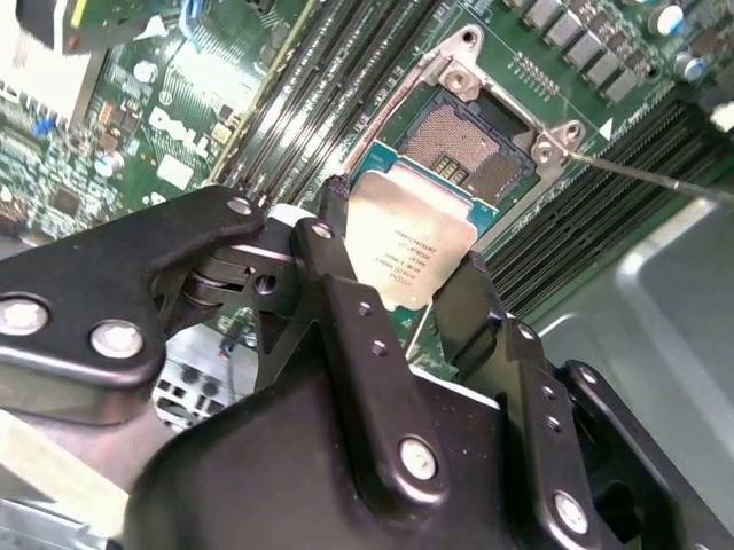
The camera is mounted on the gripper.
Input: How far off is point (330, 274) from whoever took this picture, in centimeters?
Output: approximately 9.8 centimeters
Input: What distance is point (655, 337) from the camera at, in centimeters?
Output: approximately 17.7 centimeters
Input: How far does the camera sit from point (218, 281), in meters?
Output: approximately 0.104 meters
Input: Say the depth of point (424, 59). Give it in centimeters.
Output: approximately 16.3 centimeters
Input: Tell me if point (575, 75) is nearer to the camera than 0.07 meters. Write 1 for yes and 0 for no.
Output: 0
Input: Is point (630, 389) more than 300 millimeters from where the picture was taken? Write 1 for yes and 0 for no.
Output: 0
